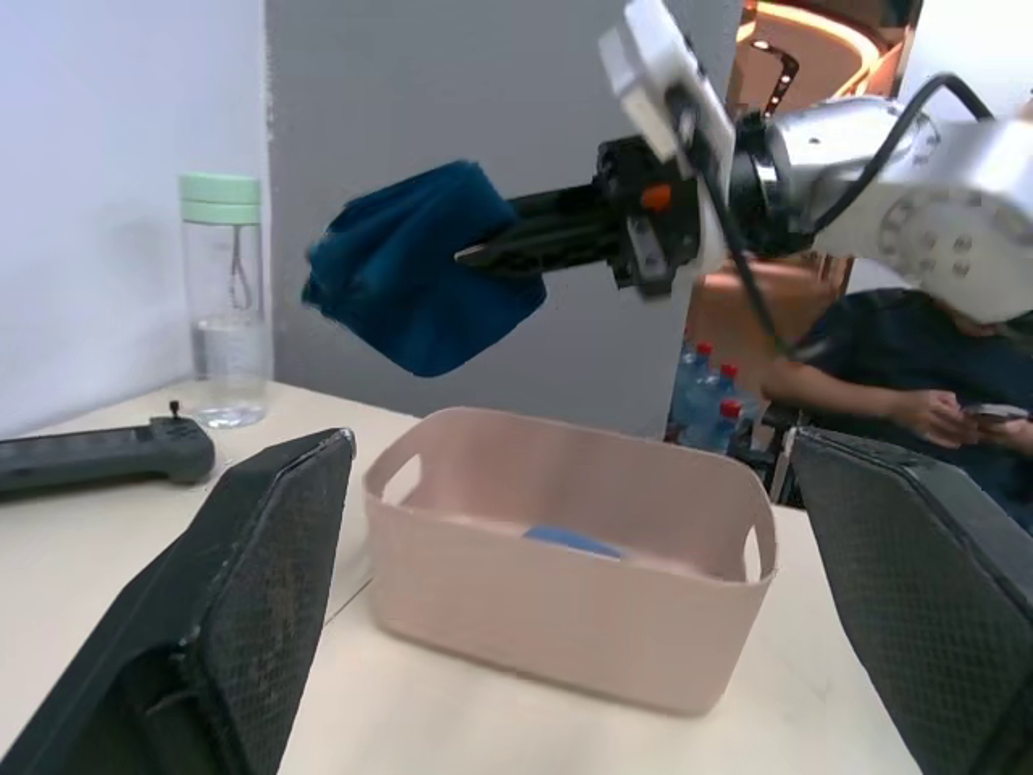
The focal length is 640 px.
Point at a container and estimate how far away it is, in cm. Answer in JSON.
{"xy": [572, 633], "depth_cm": 33.6}
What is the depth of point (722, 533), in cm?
43.0
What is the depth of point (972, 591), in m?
0.062
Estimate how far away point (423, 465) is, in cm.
46.4
